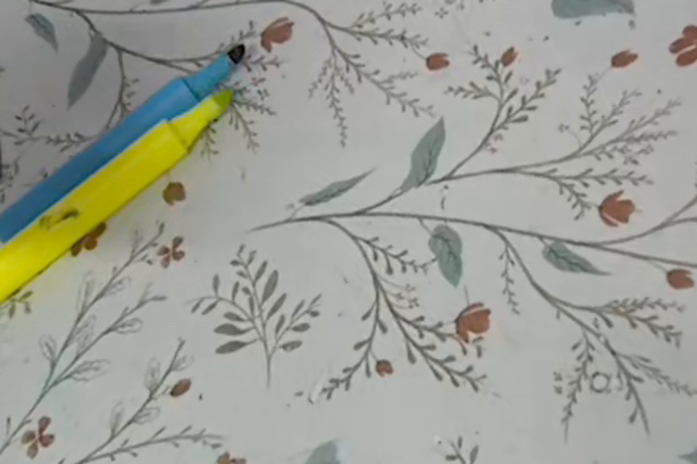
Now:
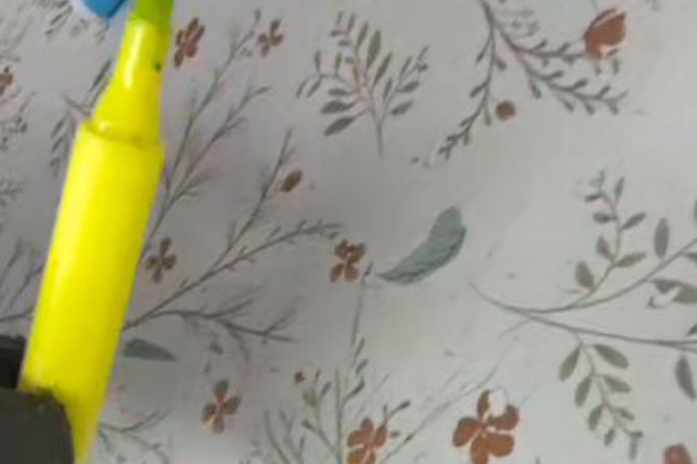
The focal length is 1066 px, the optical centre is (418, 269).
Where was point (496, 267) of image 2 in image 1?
out of view
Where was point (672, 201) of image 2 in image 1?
out of view
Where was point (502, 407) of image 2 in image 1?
out of view
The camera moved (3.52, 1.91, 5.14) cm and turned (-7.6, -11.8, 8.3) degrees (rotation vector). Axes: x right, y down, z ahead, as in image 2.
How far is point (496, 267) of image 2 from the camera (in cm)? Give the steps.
Match in image 1: out of view, so can't triangulate
Depth ≈ 25.5 cm
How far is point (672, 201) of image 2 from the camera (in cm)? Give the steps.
Match in image 1: out of view, so can't triangulate
Depth ≈ 23.1 cm
